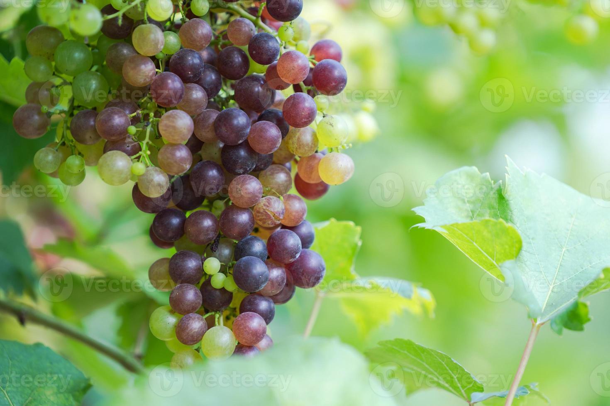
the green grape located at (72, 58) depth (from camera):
0.352 meters.
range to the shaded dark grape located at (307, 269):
0.356 meters.
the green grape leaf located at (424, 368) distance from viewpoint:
0.376 meters.
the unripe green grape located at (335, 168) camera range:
0.354 meters.
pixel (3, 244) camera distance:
0.503 meters.
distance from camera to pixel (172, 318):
0.346 meters.
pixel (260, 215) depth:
0.349 meters.
